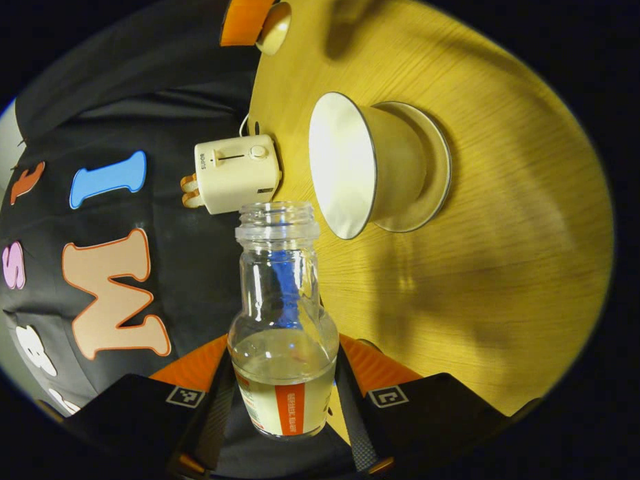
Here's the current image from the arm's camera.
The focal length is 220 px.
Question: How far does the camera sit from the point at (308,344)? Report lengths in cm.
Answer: 9.5 cm.

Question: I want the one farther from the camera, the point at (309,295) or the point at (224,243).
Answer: The point at (224,243).

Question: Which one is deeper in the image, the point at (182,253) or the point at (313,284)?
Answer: The point at (182,253).

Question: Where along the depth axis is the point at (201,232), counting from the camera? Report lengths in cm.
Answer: 48.0 cm.

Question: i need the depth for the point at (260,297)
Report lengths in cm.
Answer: 9.6 cm.

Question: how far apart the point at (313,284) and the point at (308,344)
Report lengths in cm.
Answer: 3.4 cm.

